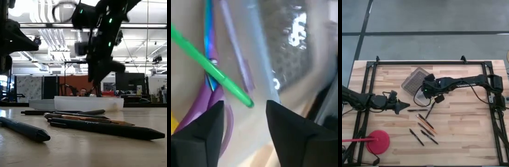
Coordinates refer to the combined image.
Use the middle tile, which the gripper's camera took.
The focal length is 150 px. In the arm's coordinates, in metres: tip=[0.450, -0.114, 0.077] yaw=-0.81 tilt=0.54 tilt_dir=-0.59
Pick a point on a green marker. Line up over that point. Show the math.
Green marker: pixel (202, 62)
Spot straight below the gripper: (212, 87)
Error right in the picture: about -0.011 m
Error up in the picture: about 0.029 m
Picture right, in the arm's axes = (cos(yaw), sin(yaw)) = (cos(-0.81), sin(-0.81)) = (0.689, -0.724)
Picture up, in the arm's axes = (-sin(yaw), cos(yaw)) = (0.724, 0.689)
Move = error right * picture right + error up * picture up = -0.011 * (0.689, -0.724) + 0.029 * (0.724, 0.689) = (0.013, 0.028) m
Goal = tip + move = (0.450, -0.114) + (0.013, 0.028) = (0.463, -0.086) m
Distance to move = sqrt(0.013^2 + 0.028^2) = 0.031 m
Lined up before moving (within 0.02 m)? 0.031 >= 0.02, so no
